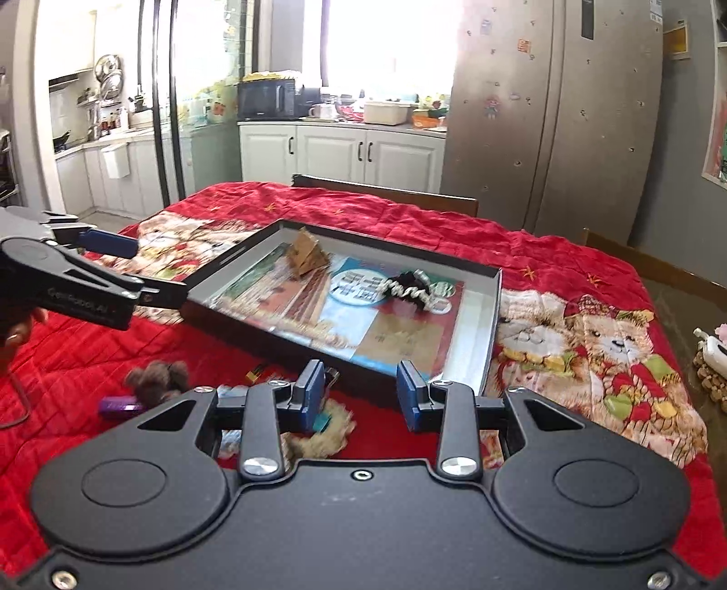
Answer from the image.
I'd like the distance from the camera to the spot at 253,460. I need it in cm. 5.6 centimeters
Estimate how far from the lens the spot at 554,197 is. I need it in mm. 1225 millimeters
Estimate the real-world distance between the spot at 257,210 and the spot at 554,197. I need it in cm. 120.2 centimeters
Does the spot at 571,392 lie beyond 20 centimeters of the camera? yep
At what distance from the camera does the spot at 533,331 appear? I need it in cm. 35.2 centimeters
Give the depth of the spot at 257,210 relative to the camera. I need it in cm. 61.2 centimeters
